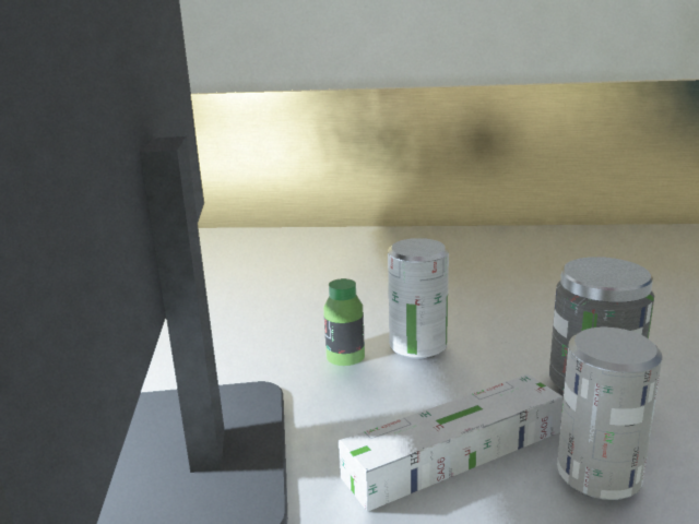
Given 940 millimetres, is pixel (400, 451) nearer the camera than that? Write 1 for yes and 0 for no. 1
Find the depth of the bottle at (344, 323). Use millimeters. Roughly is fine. Approximately 696 millimetres.
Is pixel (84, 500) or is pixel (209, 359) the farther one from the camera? The farther one is pixel (209, 359).
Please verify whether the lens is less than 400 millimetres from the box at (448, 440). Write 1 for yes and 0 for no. 0
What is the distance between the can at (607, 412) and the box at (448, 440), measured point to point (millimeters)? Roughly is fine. It's about 124 millimetres.
